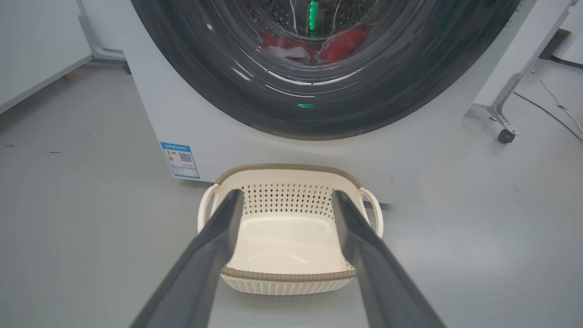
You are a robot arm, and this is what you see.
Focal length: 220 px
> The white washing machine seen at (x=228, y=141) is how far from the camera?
0.450m
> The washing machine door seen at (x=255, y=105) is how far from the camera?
0.356m
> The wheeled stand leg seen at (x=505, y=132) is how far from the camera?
0.868m
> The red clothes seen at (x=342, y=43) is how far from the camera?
0.349m
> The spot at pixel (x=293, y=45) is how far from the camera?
0.367m
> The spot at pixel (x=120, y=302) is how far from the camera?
0.367m
